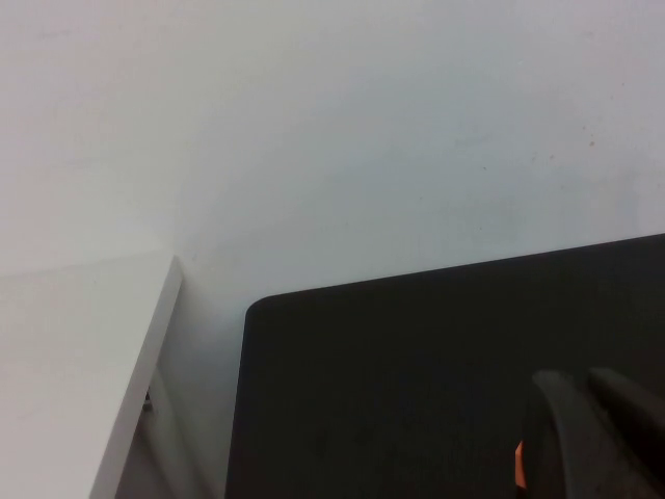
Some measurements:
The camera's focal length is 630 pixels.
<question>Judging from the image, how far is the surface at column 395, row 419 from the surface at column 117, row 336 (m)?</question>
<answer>0.277 meters</answer>
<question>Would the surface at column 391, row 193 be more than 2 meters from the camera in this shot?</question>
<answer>no</answer>
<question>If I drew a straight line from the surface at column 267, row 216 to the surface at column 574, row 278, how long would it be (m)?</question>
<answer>0.343 meters</answer>
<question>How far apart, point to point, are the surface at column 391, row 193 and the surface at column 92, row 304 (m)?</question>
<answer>0.341 meters</answer>
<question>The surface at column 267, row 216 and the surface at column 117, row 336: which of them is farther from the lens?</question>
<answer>the surface at column 267, row 216</answer>
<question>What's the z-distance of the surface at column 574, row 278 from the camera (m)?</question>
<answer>0.693 meters</answer>
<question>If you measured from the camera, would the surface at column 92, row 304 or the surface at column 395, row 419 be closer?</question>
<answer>the surface at column 395, row 419</answer>
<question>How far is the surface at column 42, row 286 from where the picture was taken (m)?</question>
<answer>0.719 meters</answer>
